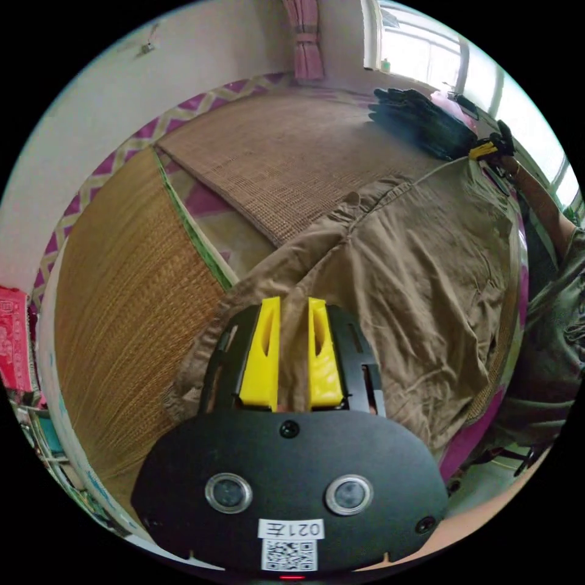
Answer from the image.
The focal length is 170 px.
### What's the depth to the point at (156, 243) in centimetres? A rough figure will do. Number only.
35

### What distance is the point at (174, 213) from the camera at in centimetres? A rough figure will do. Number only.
38

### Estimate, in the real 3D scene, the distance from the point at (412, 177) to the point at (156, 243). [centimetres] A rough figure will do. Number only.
75

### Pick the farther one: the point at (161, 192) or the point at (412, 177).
point at (161, 192)

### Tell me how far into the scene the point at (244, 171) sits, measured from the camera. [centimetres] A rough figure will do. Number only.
41

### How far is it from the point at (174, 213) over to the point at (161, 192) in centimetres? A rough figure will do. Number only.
20

